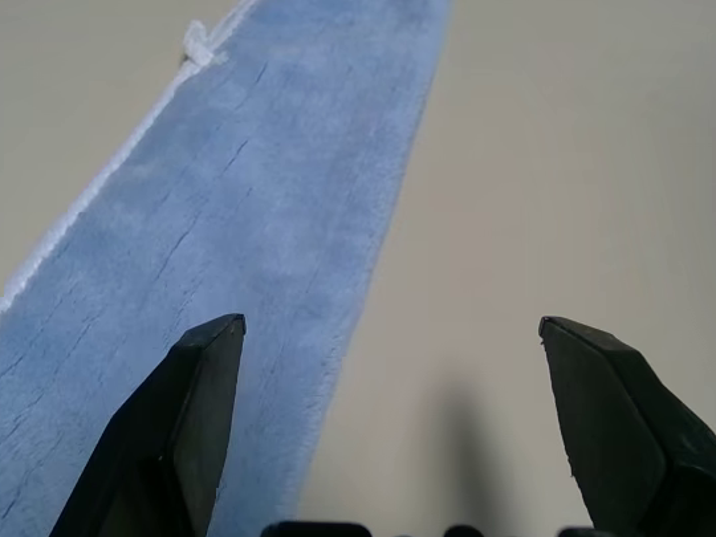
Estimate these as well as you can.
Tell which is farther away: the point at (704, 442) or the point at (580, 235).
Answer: The more distant is the point at (580, 235).
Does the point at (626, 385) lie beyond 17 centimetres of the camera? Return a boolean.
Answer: False
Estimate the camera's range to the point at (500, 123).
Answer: The depth is 25.3 centimetres.
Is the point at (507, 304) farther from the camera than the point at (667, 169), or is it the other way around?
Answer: My answer is the point at (667, 169).
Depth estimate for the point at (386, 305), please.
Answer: 18.6 centimetres or so.
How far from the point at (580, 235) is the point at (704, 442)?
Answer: Around 14.7 centimetres.
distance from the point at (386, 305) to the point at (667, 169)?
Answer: roughly 14.8 centimetres
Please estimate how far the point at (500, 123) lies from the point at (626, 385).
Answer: Straight line: 19.1 centimetres.
